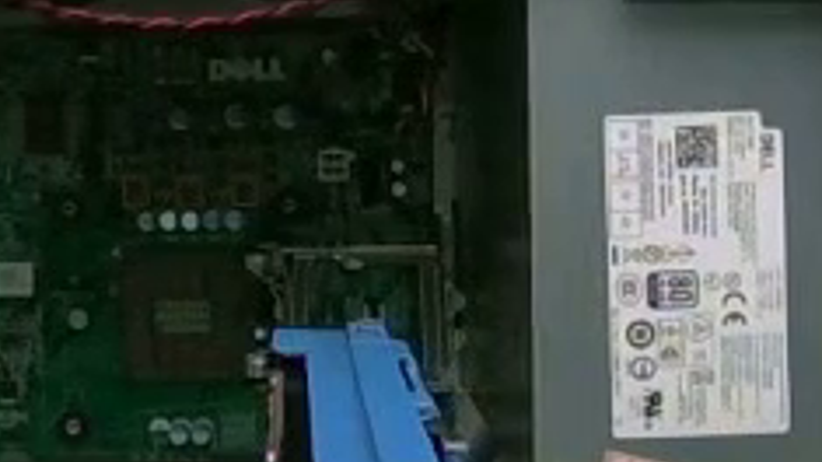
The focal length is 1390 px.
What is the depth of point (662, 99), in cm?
32.9
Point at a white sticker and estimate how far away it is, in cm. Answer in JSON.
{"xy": [694, 180], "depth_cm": 32.9}
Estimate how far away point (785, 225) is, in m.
0.328
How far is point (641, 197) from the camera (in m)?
0.329
